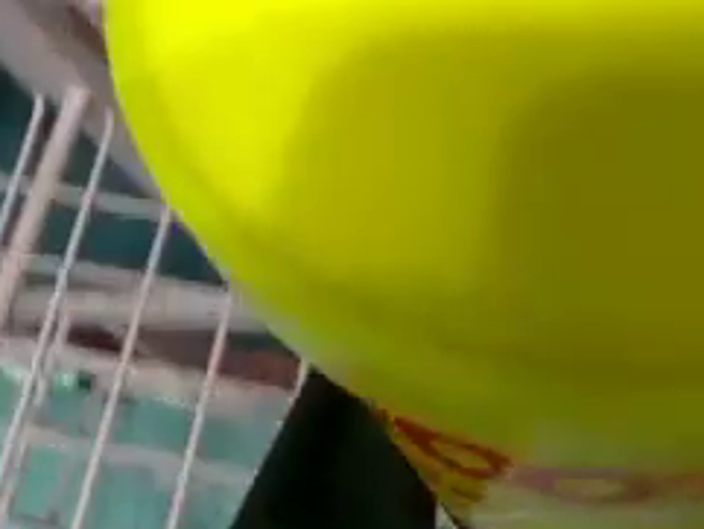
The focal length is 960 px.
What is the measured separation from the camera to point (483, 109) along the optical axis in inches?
1.82

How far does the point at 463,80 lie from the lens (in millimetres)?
47

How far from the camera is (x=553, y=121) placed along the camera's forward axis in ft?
0.148

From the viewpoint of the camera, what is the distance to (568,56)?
0.045 meters

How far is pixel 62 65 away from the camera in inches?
12.83

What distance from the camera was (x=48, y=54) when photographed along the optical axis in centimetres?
31.9

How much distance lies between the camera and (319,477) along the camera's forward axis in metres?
0.086
